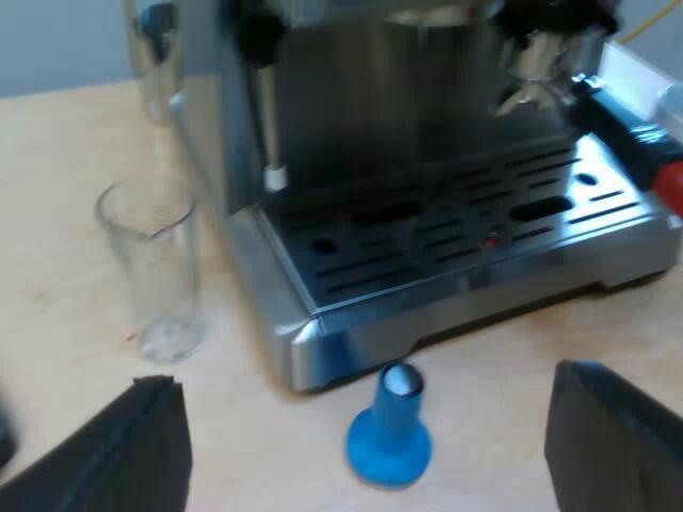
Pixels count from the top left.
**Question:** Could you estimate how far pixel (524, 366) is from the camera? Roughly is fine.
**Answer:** 44 centimetres

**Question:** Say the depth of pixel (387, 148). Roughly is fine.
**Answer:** 48 centimetres

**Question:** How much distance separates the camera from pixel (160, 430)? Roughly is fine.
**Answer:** 10 centimetres

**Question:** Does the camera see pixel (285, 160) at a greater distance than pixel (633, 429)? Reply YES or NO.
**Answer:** YES

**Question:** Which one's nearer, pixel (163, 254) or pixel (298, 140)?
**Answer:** pixel (163, 254)

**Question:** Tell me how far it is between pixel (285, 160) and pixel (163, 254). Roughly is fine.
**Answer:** 13 centimetres

